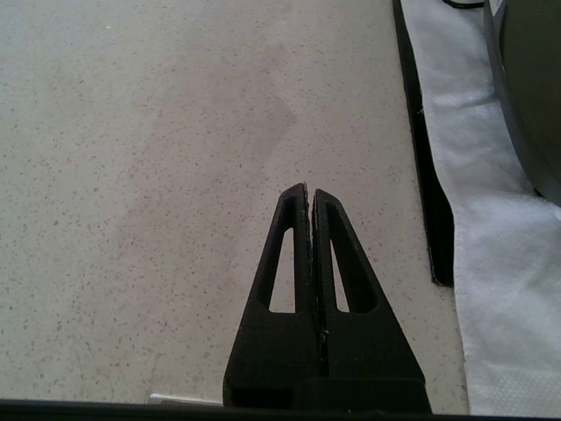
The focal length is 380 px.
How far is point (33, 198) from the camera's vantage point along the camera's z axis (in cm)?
34.9

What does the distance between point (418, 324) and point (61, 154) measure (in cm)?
37.0

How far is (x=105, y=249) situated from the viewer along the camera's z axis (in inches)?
12.72

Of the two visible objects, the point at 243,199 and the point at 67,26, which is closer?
the point at 243,199

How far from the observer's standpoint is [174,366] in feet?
0.906

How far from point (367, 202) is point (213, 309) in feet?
0.564

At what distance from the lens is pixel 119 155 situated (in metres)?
0.380

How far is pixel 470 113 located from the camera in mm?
400

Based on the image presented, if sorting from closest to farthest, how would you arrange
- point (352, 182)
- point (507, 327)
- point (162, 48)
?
point (507, 327) → point (352, 182) → point (162, 48)

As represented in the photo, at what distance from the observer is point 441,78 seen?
430mm

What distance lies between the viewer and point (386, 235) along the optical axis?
1.121ft

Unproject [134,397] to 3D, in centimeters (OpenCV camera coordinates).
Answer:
(-10.4, 13.4, 26.4)

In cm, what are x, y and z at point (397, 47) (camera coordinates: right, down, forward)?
(15.2, -21.2, 50.1)

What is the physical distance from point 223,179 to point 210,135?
0.200ft

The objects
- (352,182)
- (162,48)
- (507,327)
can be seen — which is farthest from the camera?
(162,48)

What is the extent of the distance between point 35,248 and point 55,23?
0.350m

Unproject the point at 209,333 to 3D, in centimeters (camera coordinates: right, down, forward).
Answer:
(-5.5, 9.5, 28.9)

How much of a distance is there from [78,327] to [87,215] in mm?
104

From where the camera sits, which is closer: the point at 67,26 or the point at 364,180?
the point at 364,180

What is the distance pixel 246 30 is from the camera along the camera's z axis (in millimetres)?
508

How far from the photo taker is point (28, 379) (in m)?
0.268

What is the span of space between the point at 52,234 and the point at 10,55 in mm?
287

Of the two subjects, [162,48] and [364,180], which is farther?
[162,48]
